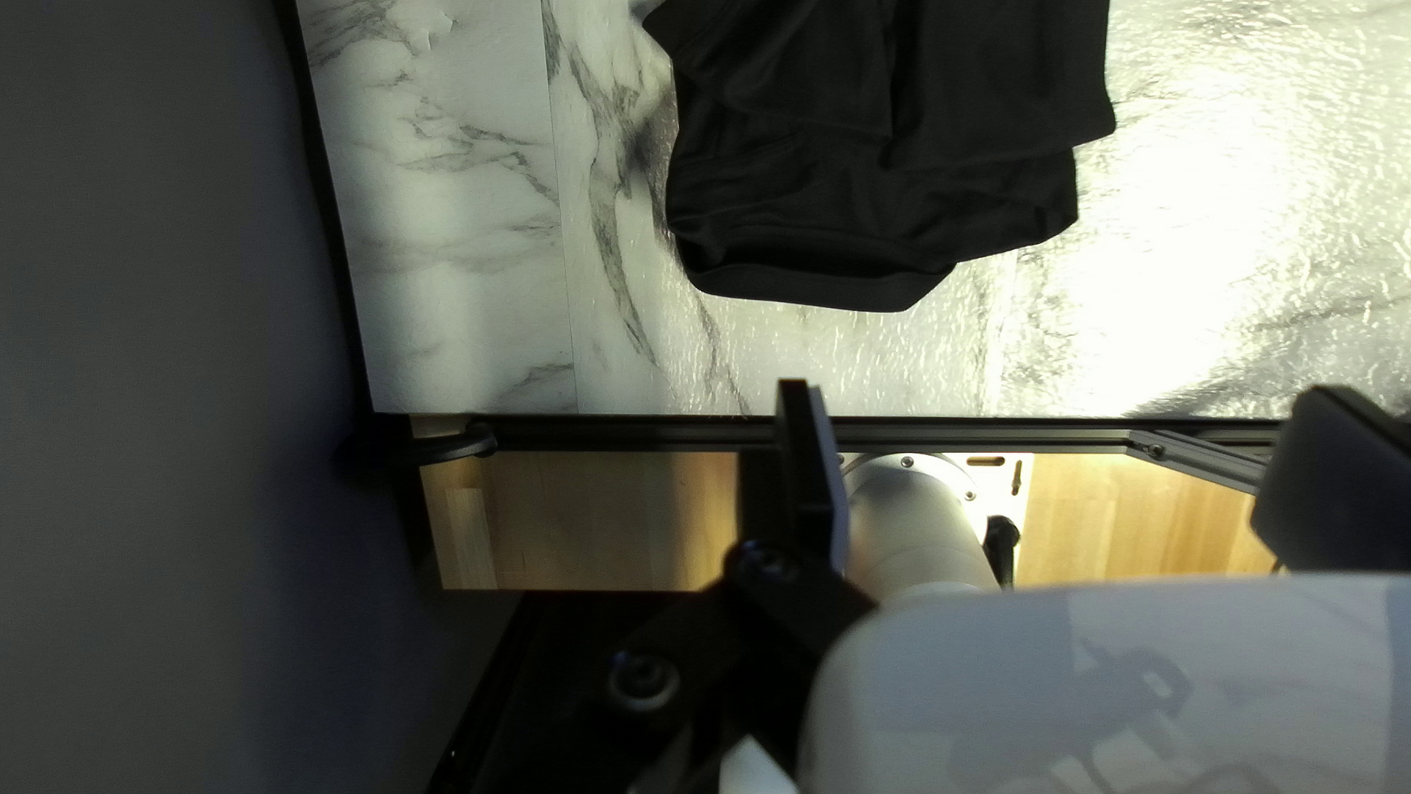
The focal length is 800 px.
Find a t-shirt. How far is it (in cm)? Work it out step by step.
Position in the image: (889, 117)
Endpoints: (672, 155), (1071, 155)
Apparent size = 1071 - 672 = 399 px
Real size ≈ 24.8 cm
Distance from the camera = focal length * real size / apparent size = 800 * 24.8 / 399 = 49.7 cm
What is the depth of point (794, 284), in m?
0.52
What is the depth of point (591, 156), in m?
0.53
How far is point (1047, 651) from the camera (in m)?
0.07
